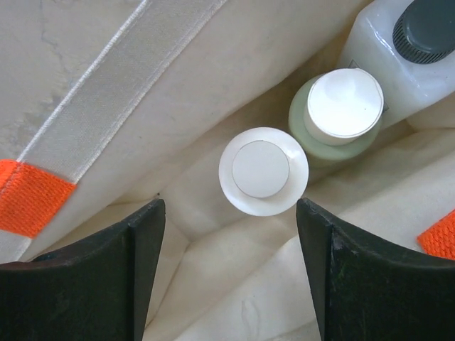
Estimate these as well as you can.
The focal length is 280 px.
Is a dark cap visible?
yes
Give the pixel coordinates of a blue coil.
There isn't a blue coil in this view.
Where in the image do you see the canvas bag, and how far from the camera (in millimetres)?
(234,64), 174 mm
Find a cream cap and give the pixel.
(263,170)
